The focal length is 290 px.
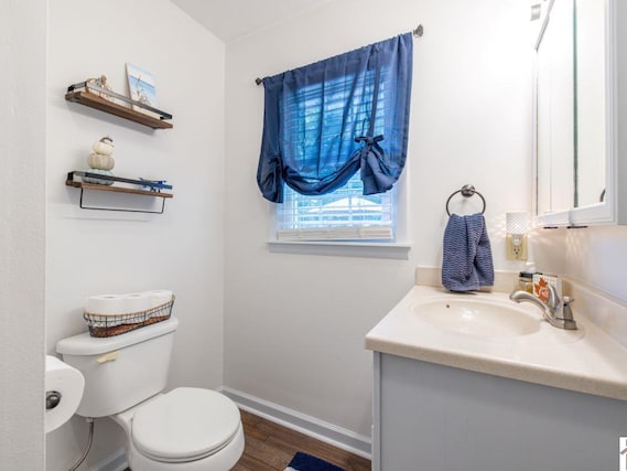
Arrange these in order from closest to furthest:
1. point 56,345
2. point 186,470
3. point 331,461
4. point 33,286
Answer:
1. point 33,286
2. point 186,470
3. point 56,345
4. point 331,461

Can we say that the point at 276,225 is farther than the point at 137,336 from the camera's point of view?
Yes

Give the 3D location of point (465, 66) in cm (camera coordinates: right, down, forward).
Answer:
(72, -80, 138)

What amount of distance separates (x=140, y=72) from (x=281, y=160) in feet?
2.78

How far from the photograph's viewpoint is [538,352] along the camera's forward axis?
686 millimetres

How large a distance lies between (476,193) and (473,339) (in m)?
0.84

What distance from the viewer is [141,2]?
153cm

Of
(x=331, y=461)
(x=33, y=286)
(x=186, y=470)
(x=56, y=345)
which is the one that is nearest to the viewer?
(x=33, y=286)

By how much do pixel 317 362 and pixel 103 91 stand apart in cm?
170

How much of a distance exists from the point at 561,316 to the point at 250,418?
1731 mm

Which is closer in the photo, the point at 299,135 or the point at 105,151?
the point at 105,151

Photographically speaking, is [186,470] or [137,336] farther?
[137,336]

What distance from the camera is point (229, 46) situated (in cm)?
202

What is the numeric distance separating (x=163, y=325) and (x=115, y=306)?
0.80 ft

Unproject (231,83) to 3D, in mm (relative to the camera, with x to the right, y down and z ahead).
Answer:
(-571, -1060, 2003)

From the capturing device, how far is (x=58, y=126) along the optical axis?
1.20 meters

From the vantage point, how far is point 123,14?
144cm

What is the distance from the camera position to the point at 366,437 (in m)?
1.54

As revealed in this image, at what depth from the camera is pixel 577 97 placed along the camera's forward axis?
82 cm

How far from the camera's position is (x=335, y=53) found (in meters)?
1.66

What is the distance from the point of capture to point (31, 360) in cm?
41

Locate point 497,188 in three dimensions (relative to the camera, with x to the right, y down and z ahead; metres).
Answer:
(0.84, -0.22, 1.33)

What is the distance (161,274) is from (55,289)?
19.2 inches
